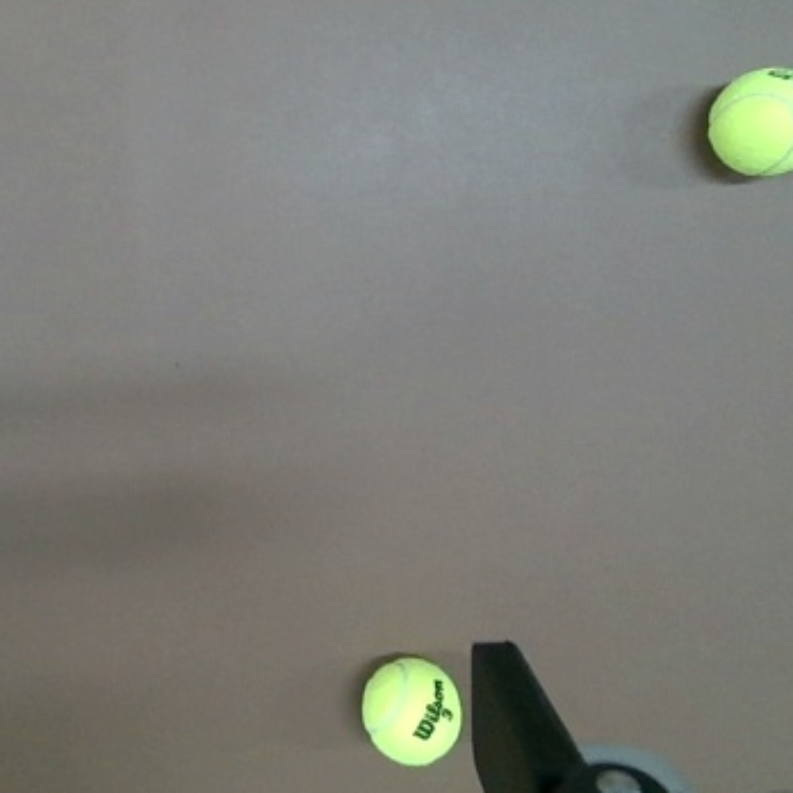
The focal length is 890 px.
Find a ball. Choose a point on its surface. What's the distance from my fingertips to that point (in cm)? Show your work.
Where the fingertips would meet: at (214, 657), depth ≈ 16.4 cm
Ball: at (771, 115), depth ≈ 52.4 cm
Forward = object depth − fingertip depth = 52.4 − 16.4 = 36.0 cm
Right of the fingertips ≈ 31.0 cm
Down from the fingertips ≈ -19.2 cm
Total distance = √(forward² + right² + down²) = √(36.0² + 31.0² + (-19.2)²) = 51.2 cm
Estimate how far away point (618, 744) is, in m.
0.638
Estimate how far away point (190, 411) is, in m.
0.617
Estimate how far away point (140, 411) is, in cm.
61.8
